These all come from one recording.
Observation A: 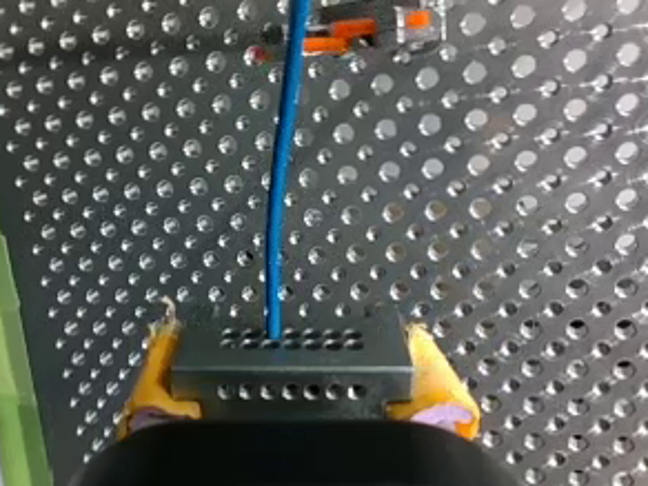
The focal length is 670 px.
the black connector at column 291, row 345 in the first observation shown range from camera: 12 cm.
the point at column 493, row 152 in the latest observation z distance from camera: 30 cm.
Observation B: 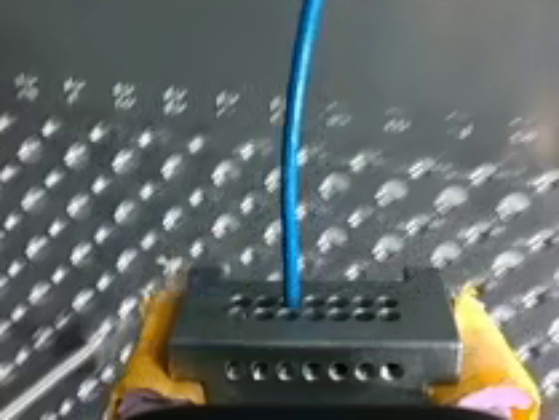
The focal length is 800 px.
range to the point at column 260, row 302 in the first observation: 36 cm.
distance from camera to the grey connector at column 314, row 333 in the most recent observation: 11 cm.
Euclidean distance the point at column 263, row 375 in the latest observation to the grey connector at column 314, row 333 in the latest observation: 1 cm.
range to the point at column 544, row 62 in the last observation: 24 cm.
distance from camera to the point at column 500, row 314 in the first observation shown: 33 cm.
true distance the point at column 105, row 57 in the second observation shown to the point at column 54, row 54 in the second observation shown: 2 cm.
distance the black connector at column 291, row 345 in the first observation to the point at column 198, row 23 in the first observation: 25 cm.
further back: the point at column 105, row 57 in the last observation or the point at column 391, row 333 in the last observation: The point at column 105, row 57 in the last observation.
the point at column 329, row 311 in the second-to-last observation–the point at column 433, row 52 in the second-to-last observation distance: 14 cm.
